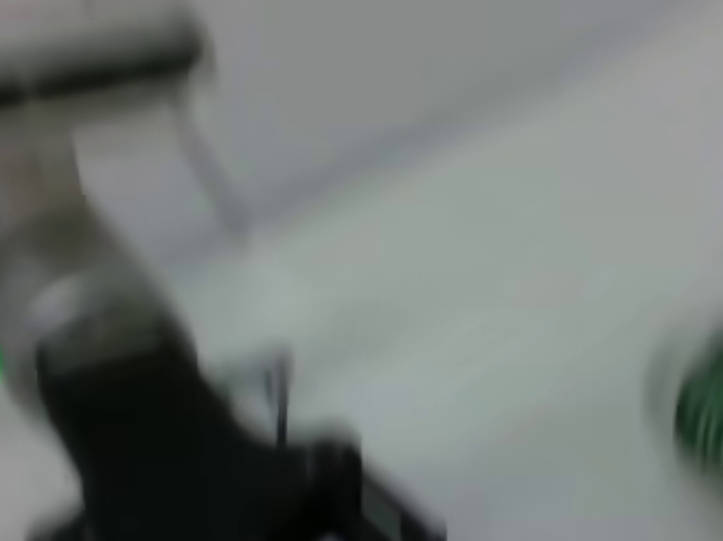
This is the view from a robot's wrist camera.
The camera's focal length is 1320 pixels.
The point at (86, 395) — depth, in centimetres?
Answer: About 36.8 cm.
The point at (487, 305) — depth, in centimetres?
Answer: About 70.2 cm.
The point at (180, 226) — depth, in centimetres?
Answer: About 87.9 cm.
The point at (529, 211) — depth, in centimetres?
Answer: About 79.3 cm.
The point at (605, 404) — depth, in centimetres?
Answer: About 56.4 cm.
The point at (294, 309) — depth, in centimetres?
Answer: About 80.9 cm.
